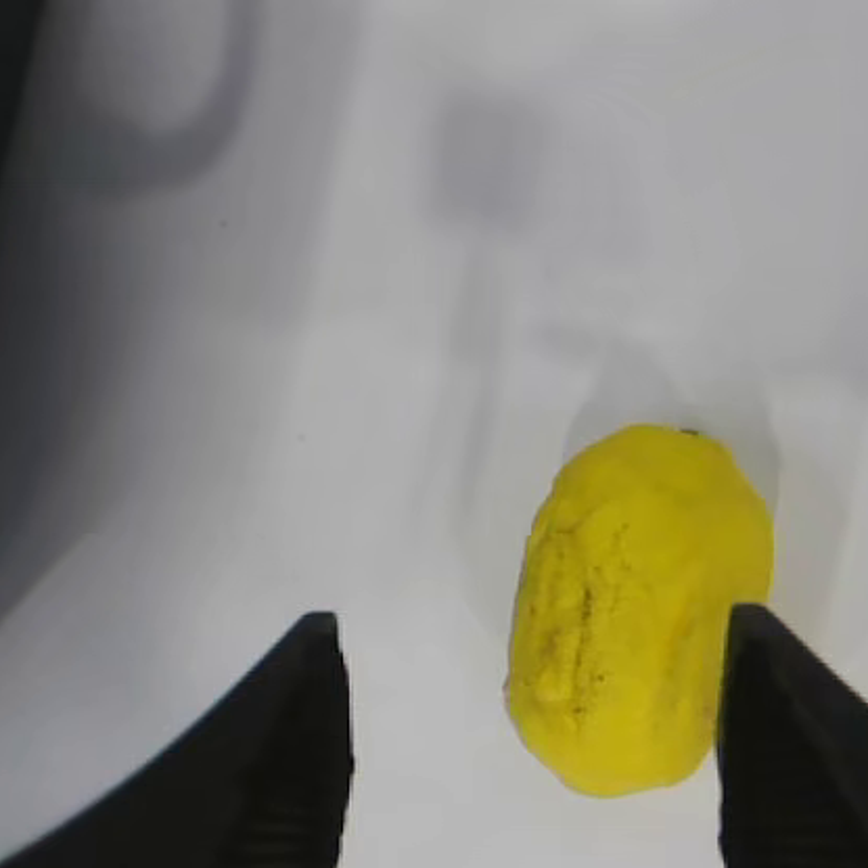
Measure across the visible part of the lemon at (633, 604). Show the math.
True span ≈ 6.7 cm
Endpoints: (565, 785), (699, 433)
Apparent span = √((699 − 565)² + (785 − 433)²) = 377 px
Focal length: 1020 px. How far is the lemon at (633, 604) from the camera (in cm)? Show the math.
Distance from the camera = focal length × true span ÷ apparent span = 1020 × 6.7 ÷ 377 = 18.1 cm
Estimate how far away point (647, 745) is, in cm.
17.2
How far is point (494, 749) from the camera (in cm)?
22.0
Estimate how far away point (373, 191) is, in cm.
24.4
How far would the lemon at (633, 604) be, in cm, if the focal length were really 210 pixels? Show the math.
Distance from the camera = focal length × true span ÷ apparent span = 210 × 6.7 ÷ 377 = 3.7 cm
